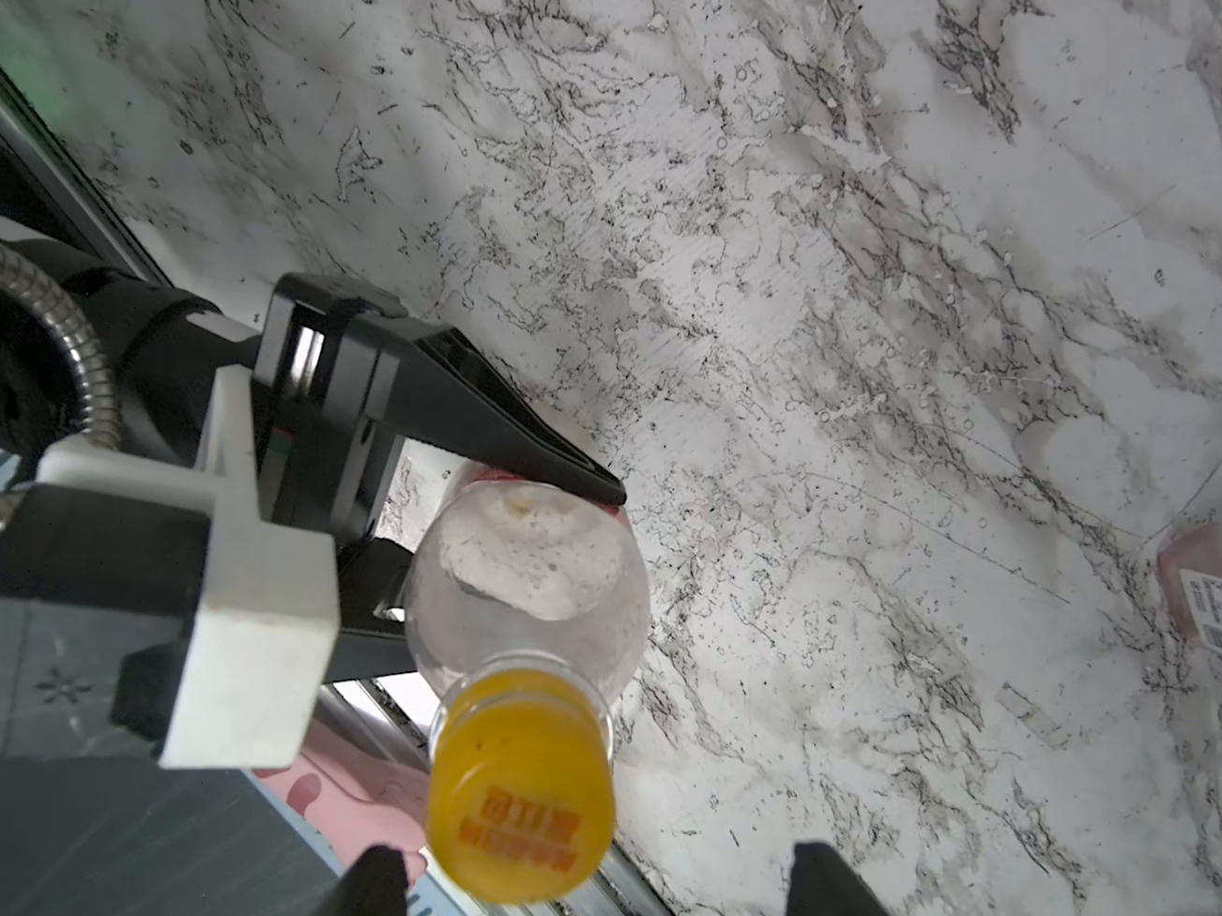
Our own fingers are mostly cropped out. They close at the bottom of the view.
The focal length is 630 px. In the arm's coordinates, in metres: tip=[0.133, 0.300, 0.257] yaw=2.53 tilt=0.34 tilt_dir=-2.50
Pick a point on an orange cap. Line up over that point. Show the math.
Orange cap: at (521, 823)
Going straight down, the gripper lands at: (610, 888)
Gap right in the image ≈ -0.014 m
Gap up in the image ≈ 0.011 m
Image right, in the arm's axes = (cos(yaw), sin(yaw)) = (cos(2.53), sin(2.53)) = (-0.819, 0.574)
Image up, in the arm's axes = (-sin(yaw), cos(yaw)) = (-0.574, -0.819)
Move = gap right × image right + gap up × image up = -0.014 × (-0.819, 0.574) + 0.011 × (-0.574, -0.819) = (0.005, -0.017) m
Target = tip + move = (0.133, 0.300) + (0.005, -0.017) = (0.138, 0.283) m
Distance to move = √(0.005² + (-0.017)²) = 0.018 m
Lined up to begin with (within 0.02 m)? 0.018 < 0.02, so yes
